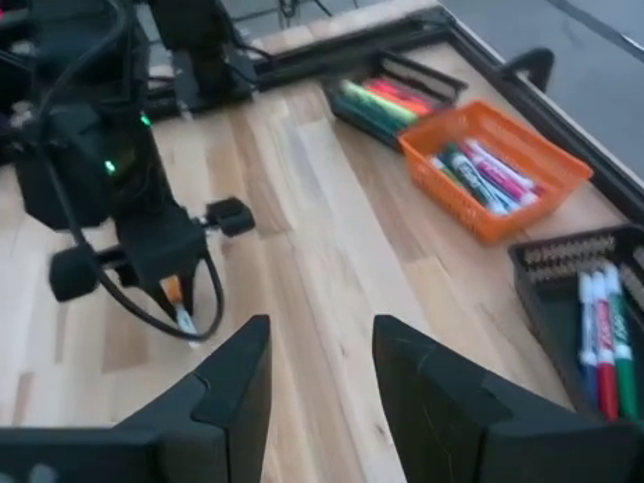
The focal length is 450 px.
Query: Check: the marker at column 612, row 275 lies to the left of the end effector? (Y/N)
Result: N.
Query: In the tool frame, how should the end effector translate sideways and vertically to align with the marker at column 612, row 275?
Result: 278 mm right, 99 mm down.
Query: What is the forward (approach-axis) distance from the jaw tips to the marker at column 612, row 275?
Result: 259 mm.
